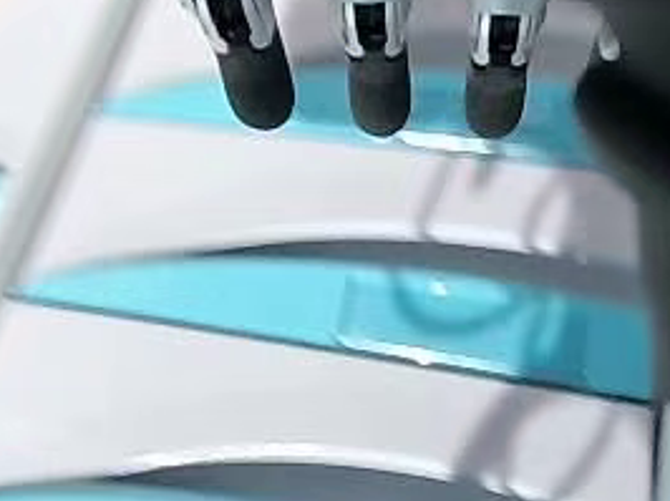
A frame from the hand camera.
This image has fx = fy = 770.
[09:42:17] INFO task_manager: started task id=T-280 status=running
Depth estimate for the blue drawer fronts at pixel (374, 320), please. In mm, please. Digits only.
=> 298
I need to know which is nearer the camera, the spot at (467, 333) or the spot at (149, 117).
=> spot at (467, 333)
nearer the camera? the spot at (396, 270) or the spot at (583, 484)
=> spot at (583, 484)
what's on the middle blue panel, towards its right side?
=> there's a clear, shiny rectangular patch on it.
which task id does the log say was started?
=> the log says task T-280 was started.
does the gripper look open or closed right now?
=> open, fingertips spread apart
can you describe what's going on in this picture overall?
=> a robot hand with dark fingertips reaches in from the top over a pale white surface. stacked down the surface are bright blue panels with curved top edges and grey areas above them. everything is a bit blurry, and some thin looping shadows or reflections show on the right.
